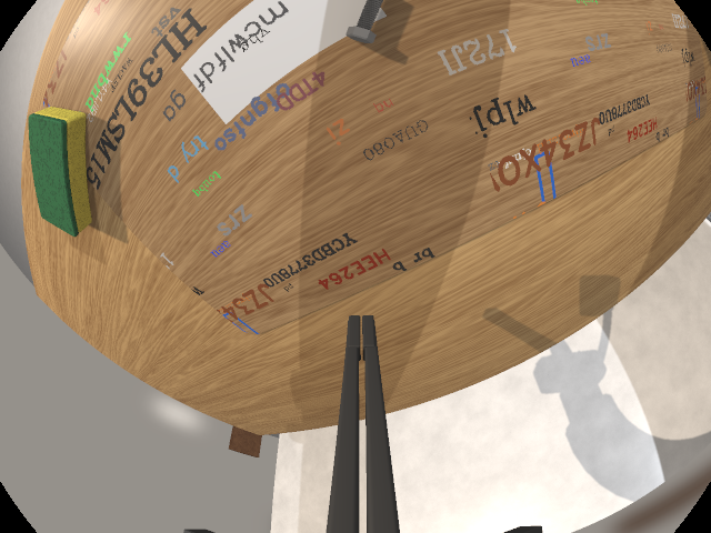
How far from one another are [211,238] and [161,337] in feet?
0.698

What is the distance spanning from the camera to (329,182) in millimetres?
151

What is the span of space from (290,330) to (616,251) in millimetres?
371

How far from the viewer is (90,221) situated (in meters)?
0.150

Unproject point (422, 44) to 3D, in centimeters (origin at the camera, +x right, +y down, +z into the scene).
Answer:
(3.5, -11.7, 9.8)

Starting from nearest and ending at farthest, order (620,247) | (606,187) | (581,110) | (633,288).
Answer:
(581,110) < (606,187) < (620,247) < (633,288)

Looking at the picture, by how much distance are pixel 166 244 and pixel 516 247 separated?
11.44 inches

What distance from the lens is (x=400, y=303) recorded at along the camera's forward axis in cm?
22.2

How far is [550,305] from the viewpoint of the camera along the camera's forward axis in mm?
234

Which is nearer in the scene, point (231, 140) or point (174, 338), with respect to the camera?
point (231, 140)

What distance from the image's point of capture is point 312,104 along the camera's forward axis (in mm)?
120

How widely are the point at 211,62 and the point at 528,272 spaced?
28.8cm

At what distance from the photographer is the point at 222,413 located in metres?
0.463

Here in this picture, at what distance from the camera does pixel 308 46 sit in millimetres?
98

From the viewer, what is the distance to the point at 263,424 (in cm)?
49.0

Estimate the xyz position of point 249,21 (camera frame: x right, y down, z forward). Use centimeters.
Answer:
(-5.7, -13.1, 8.5)

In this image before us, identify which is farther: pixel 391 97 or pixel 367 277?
pixel 367 277
